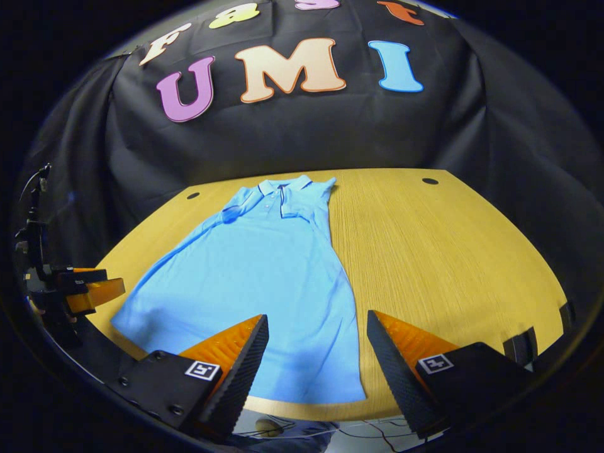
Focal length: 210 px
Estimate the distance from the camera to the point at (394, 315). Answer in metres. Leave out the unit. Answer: 0.206
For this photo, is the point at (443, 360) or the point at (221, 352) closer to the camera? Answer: point at (443, 360)
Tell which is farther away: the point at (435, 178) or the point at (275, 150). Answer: point at (275, 150)
